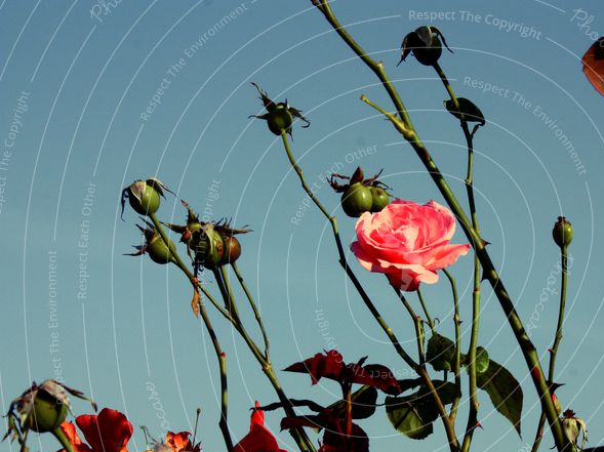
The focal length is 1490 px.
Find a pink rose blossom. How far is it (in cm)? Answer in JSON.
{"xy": [407, 243], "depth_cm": 88.9}
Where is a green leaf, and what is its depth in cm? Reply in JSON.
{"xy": [504, 393], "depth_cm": 95.1}
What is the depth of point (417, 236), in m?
0.897
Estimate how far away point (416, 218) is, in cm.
90.7
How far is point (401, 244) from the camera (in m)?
0.887
